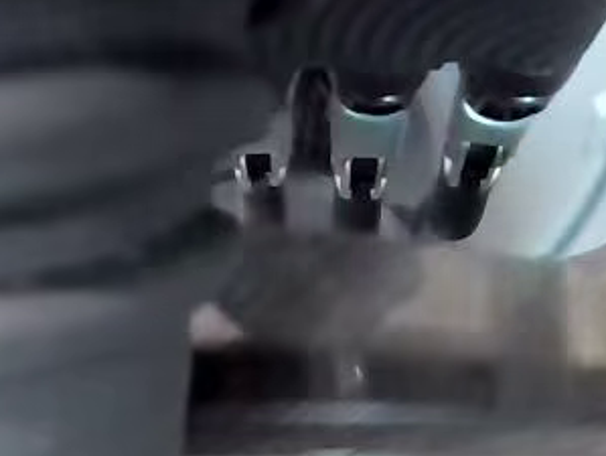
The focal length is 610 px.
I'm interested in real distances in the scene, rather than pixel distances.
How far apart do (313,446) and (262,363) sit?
16 mm

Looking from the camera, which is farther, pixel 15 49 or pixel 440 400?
pixel 440 400

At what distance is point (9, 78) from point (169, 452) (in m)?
0.038

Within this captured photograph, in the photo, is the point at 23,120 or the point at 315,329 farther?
the point at 315,329

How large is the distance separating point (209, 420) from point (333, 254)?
0.036 metres

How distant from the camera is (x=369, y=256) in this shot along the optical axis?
0.357 feet

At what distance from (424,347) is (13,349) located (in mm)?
72

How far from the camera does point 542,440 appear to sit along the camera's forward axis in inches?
4.05

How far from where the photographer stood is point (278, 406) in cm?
9.2

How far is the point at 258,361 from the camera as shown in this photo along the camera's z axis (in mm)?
95

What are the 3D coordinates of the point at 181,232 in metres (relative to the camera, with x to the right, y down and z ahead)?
(-0.010, 0.001, 0.052)

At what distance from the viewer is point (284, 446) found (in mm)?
95

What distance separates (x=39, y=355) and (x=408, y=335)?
6.8 centimetres

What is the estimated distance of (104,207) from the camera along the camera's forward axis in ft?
0.155

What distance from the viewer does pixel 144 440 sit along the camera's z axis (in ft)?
0.189

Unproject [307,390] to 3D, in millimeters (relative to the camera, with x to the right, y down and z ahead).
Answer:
(1, 26, 95)

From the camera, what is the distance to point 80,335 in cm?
4.9

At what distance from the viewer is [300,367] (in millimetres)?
96

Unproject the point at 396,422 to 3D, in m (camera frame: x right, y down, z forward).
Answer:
(0.015, 0.032, 0.097)
